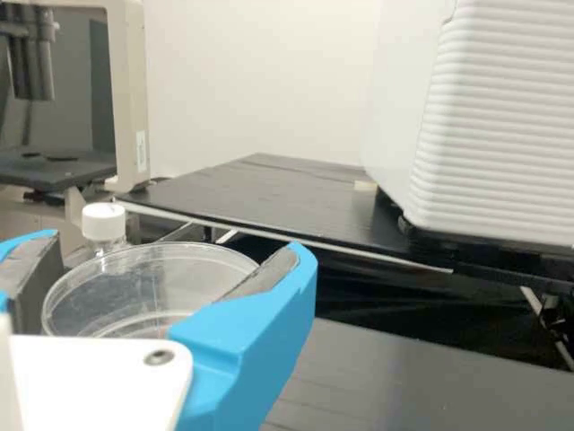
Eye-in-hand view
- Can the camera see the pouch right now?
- no
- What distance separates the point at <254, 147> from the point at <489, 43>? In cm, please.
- 88.6 cm
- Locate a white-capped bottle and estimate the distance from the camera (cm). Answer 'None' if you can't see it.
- <104, 224>, 39.4 cm
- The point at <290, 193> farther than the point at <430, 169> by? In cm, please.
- 28.0 cm
